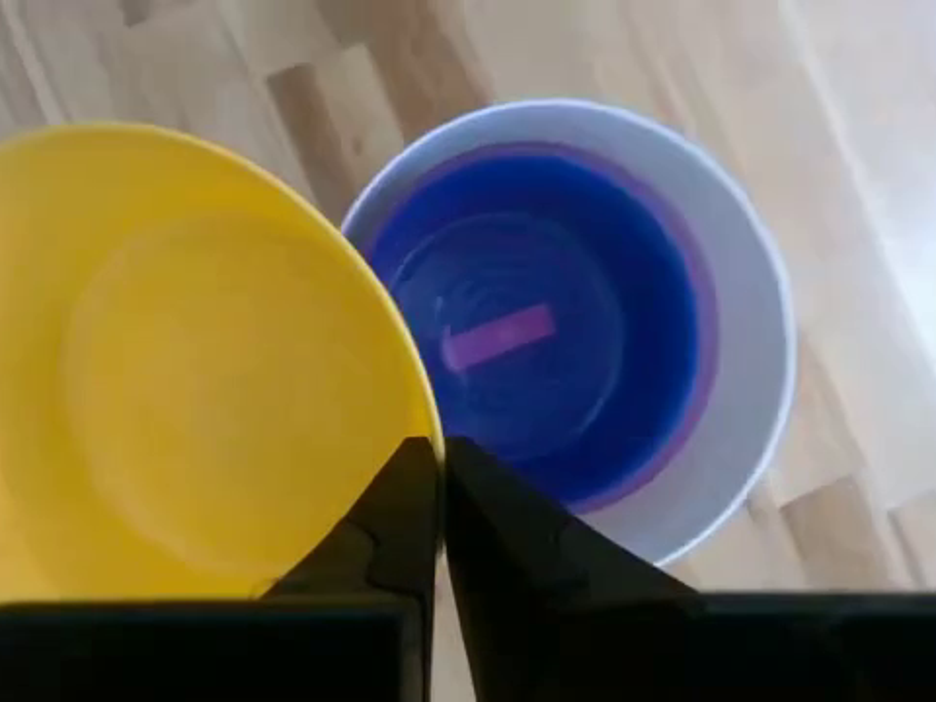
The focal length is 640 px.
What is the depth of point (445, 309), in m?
0.241
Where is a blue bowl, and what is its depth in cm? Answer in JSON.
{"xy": [525, 260], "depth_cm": 24.3}
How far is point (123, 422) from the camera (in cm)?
15.1
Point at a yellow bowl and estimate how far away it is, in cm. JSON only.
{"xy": [145, 387], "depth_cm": 14.9}
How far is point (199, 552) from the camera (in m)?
0.151
